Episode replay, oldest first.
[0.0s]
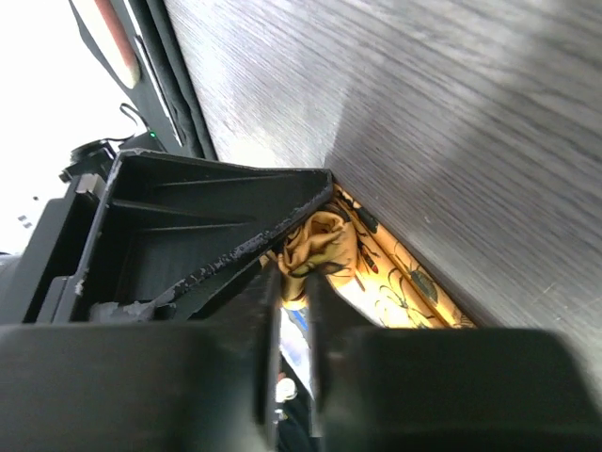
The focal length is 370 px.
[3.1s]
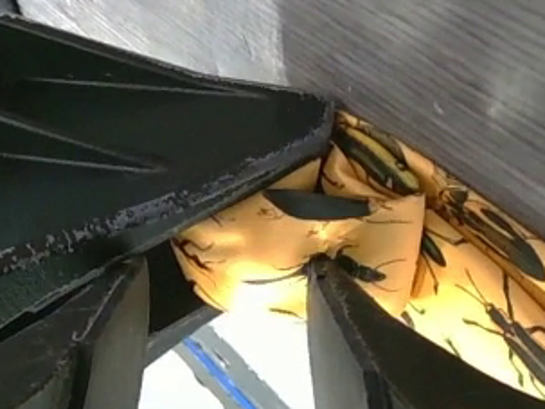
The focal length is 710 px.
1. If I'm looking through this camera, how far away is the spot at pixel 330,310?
11.0 cm
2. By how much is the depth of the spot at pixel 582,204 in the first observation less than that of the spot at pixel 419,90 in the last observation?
6.0 cm
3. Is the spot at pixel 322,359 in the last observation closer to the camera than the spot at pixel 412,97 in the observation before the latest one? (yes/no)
No
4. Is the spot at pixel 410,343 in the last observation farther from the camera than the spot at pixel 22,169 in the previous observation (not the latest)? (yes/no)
No
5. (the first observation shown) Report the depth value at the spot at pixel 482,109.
7.5 cm
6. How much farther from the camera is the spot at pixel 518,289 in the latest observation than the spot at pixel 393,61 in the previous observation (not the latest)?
4.7 cm
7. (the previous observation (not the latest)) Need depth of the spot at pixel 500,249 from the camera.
9.2 cm
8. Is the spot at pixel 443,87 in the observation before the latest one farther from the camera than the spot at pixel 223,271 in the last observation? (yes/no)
No
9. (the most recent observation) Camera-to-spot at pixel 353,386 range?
8.7 cm
